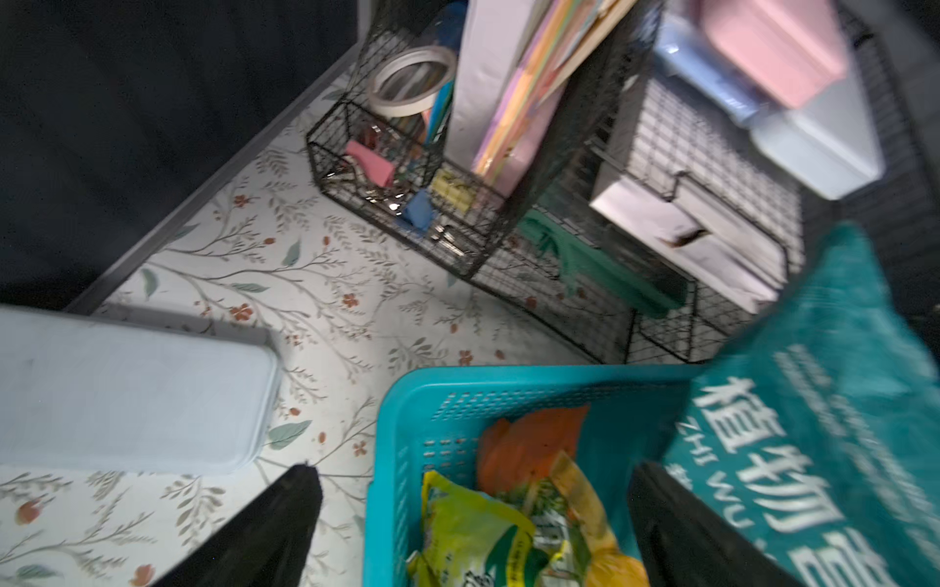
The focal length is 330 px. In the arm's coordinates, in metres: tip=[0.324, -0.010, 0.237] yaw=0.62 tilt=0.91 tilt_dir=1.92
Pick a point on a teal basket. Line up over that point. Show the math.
Teal basket: at (442, 404)
Spot straight below the gripper: (403, 457)
Error right in the image: about 0.032 m
Error up in the image: about 0.033 m
Image right, in the arm's axes = (cos(yaw), sin(yaw)) = (cos(0.62), sin(0.62)) = (0.814, 0.581)
Image up, in the arm's axes = (-sin(yaw), cos(yaw)) = (-0.581, 0.814)
Move = error right * image right + error up * image up = 0.032 * (0.814, 0.581) + 0.033 * (-0.581, 0.814) = (0.007, 0.045) m
Goal = tip + move = (0.324, -0.010) + (0.007, 0.045) = (0.331, 0.035) m
Distance to move = sqrt(0.007^2 + 0.045^2) = 0.046 m
Lined up before moving (within 0.02 m)? 0.046 >= 0.02, so no
